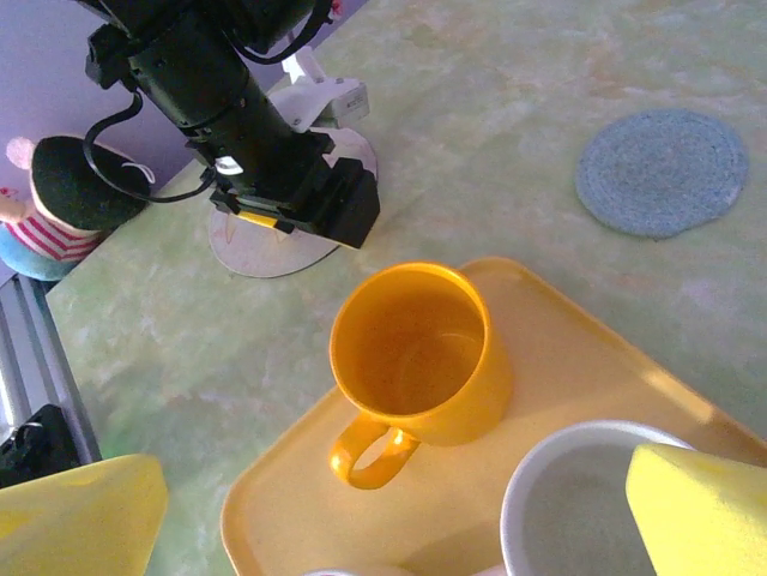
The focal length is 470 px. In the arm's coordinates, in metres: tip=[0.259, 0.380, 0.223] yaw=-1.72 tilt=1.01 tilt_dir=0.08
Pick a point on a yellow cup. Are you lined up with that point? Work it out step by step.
Yellow cup: pixel (420, 360)
Going straight down, the gripper lands at: (520, 530)
Offset right in the picture ≈ -0.048 m
Offset up in the picture ≈ 0.103 m
Picture right, in the arm's axes = (cos(yaw), sin(yaw)) = (cos(-1.72), sin(-1.72)) = (-0.149, -0.989)
Picture up, in the arm's axes = (-sin(yaw), cos(yaw)) = (0.989, -0.149)
Move = offset right * picture right + offset up * picture up = -0.048 * (-0.149, -0.989) + 0.103 * (0.989, -0.149) = (0.109, 0.032) m
Goal = tip + move = (0.259, 0.380) + (0.109, 0.032) = (0.368, 0.412) m
Length of the move = sqrt(0.109^2 + 0.032^2) = 0.114 m
Lined up (within 0.02 m)? 0.114 >= 0.02, so no
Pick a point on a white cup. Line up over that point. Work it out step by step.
White cup: pixel (566, 515)
Going straight down, the gripper lands at: (520, 530)
Offset right in the picture ≈ 0.026 m
Offset up in the picture ≈ 0.006 m
Picture right, in the arm's axes = (cos(yaw), sin(yaw)) = (cos(-1.72), sin(-1.72)) = (-0.149, -0.989)
Picture up, in the arm's axes = (-sin(yaw), cos(yaw)) = (0.989, -0.149)
Move = offset right * picture right + offset up * picture up = 0.026 * (-0.149, -0.989) + 0.006 * (0.989, -0.149) = (0.002, -0.027) m
Goal = tip + move = (0.259, 0.380) + (0.002, -0.027) = (0.261, 0.353) m
Length of the move = sqrt(0.002^2 + (-0.027)^2) = 0.027 m
Lined up to begin with (within 0.02 m)? 0.027 >= 0.02, so no
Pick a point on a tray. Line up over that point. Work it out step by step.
Tray: pixel (291, 521)
Going straight down, the gripper lands at: (520, 530)
Offset right in the picture ≈ -0.143 m
Offset up in the picture ≈ 0.010 m
Picture right, in the arm's axes = (cos(yaw), sin(yaw)) = (cos(-1.72), sin(-1.72)) = (-0.149, -0.989)
Picture up, in the arm's axes = (-sin(yaw), cos(yaw)) = (0.989, -0.149)
Move = offset right * picture right + offset up * picture up = -0.143 * (-0.149, -0.989) + 0.010 * (0.989, -0.149) = (0.031, 0.140) m
Goal = tip + move = (0.259, 0.380) + (0.031, 0.140) = (0.290, 0.520) m
Length of the move = sqrt(0.031^2 + 0.140^2) = 0.143 m
Lined up to begin with (within 0.02 m)? 0.143 >= 0.02, so no
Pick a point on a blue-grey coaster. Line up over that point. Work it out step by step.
Blue-grey coaster: pixel (662, 173)
Going straight down, the gripper lands at: (520, 530)
Offset right in the picture ≈ 0.132 m
Offset up in the picture ≈ 0.214 m
Picture right, in the arm's axes = (cos(yaw), sin(yaw)) = (cos(-1.72), sin(-1.72)) = (-0.149, -0.989)
Picture up, in the arm's axes = (-sin(yaw), cos(yaw)) = (0.989, -0.149)
Move = offset right * picture right + offset up * picture up = 0.132 * (-0.149, -0.989) + 0.214 * (0.989, -0.149) = (0.192, -0.162) m
Goal = tip + move = (0.259, 0.380) + (0.192, -0.162) = (0.451, 0.218) m
Length of the move = sqrt(0.192^2 + (-0.162)^2) = 0.251 m
Lined up to begin with (within 0.02 m)? 0.251 >= 0.02, so no
